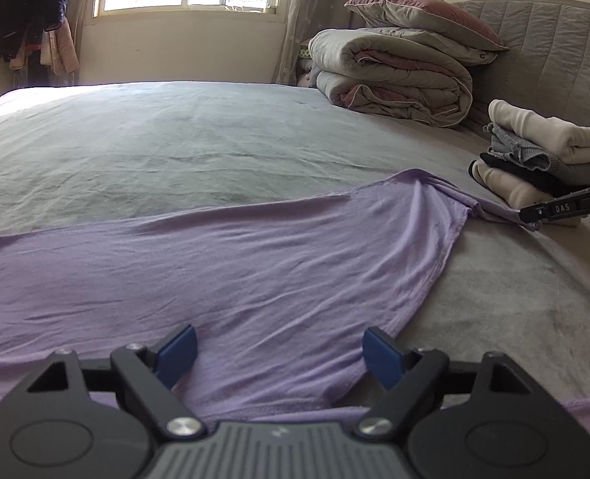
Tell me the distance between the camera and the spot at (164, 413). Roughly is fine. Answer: 61 mm.
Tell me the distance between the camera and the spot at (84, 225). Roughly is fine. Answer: 219 mm.
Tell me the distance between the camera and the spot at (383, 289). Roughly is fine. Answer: 208 mm.
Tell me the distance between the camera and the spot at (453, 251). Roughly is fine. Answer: 271 mm.
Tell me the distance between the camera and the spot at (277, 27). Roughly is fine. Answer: 2082 mm.
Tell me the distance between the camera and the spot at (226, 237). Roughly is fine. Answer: 234 mm.
